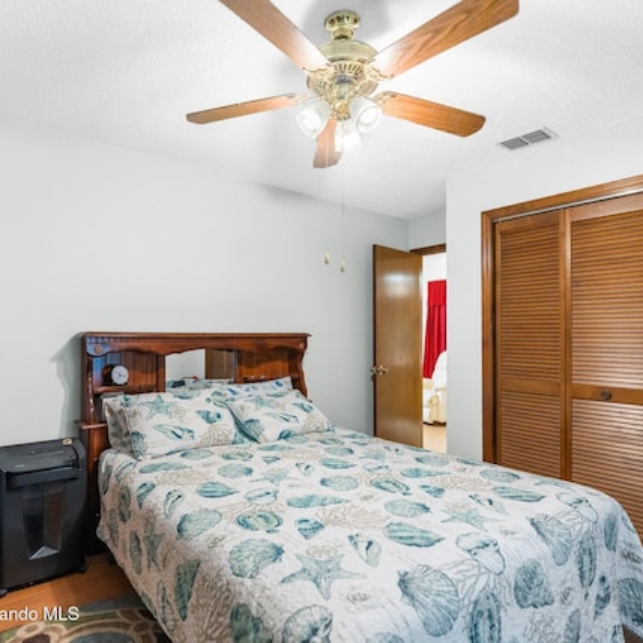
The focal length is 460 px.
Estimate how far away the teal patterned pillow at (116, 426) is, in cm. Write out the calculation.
Opposite edges: (117, 394), (115, 449)
Physical size ≈ 31.7 cm
Apparent size = √((117 − 115)² + (449 − 394)²) = 55 px
Distance = focal length × physical size ÷ apparent size = 460 × 31.7 ÷ 55 = 265.1 cm
